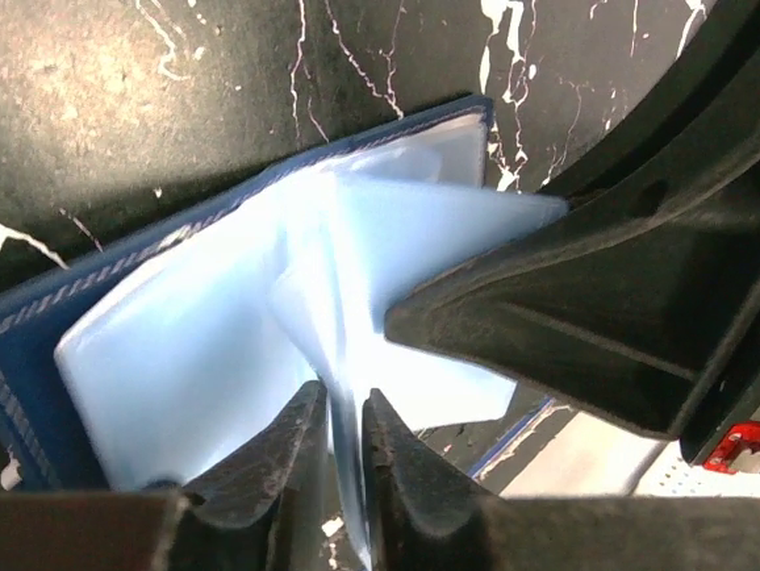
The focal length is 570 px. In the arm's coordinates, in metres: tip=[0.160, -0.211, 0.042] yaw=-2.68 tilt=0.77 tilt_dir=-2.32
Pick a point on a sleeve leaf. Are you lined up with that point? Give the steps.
Sleeve leaf: pixel (321, 297)
Going straight down, the gripper lands at: (306, 362)
Error right in the image ~ 0.005 m
Error up in the image ~ 0.020 m
Image right, in the arm's axes = (cos(yaw), sin(yaw)) = (cos(-2.68), sin(-2.68)) = (-0.895, -0.445)
Image up, in the arm's axes = (-sin(yaw), cos(yaw)) = (0.445, -0.895)
Move = error right * image right + error up * image up = 0.005 * (-0.895, -0.445) + 0.020 * (0.445, -0.895) = (0.004, -0.020) m
New position = tip + move = (0.160, -0.211) + (0.004, -0.020) = (0.164, -0.231) m
Distance to move = sqrt(0.004**2 + (-0.020)**2) = 0.02040 m
Lined up (within 0.02 m)? 0.02040 >= 0.02, so no
